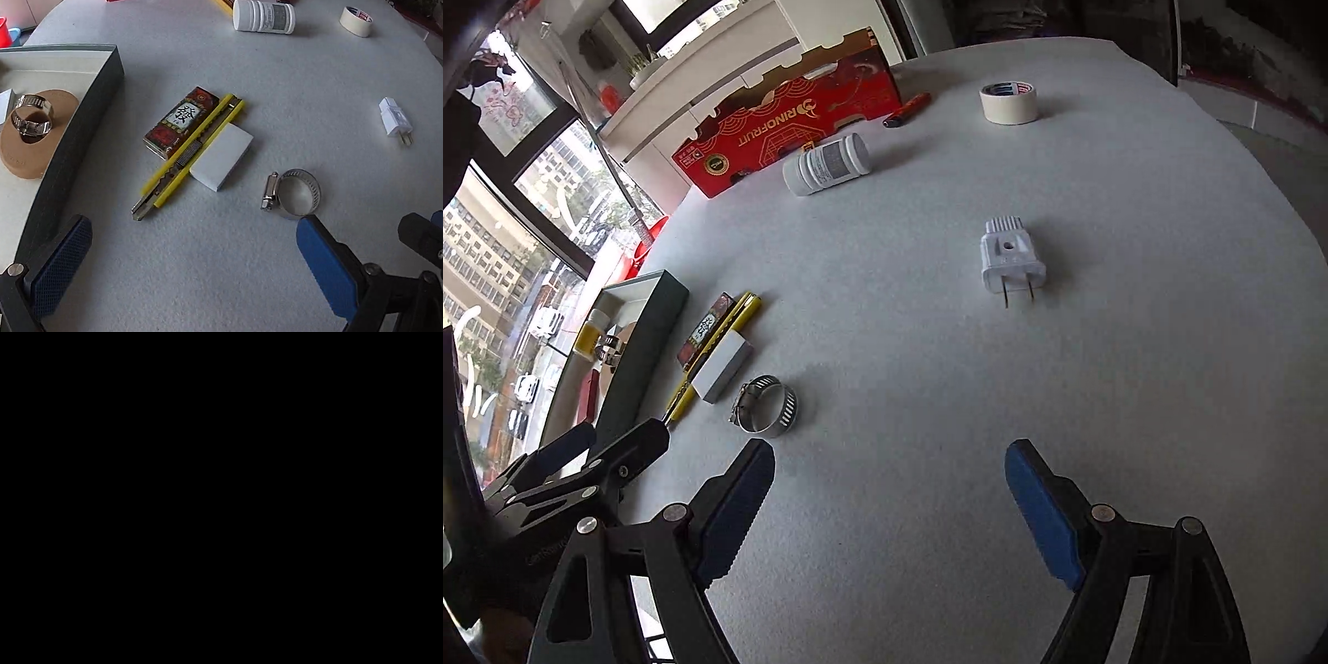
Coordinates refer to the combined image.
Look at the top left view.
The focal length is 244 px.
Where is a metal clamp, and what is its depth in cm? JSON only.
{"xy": [32, 115], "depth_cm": 17.5}
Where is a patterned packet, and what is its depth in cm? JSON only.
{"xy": [182, 123], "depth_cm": 18.4}
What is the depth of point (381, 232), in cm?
14.3
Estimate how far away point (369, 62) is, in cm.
24.8
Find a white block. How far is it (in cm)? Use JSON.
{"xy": [221, 157], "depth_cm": 16.8}
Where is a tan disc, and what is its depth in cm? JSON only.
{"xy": [29, 151], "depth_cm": 15.8}
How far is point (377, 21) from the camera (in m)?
0.32
